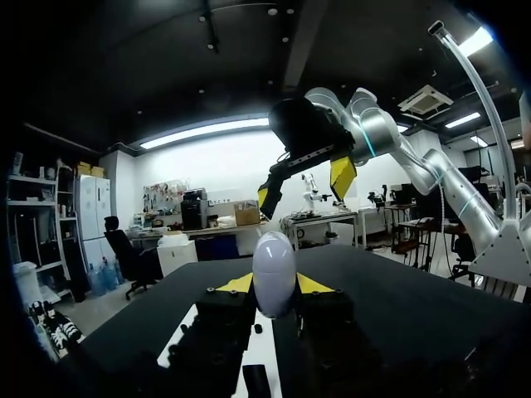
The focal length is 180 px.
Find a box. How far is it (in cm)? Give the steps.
Position in the image: (246, 211)
Endpoints: (245, 200), (248, 224)
Span in pixels = sqrt((248 - 245)**2 + (224 - 200)**2) = 24 px
Physical span ~ 34.2 cm
Depth = focal length * physical span / span in pixels = 180 * 34.2 / 24 = 256.5 cm
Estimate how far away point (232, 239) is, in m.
2.78
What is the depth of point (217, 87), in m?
2.40
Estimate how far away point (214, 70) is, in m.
2.01
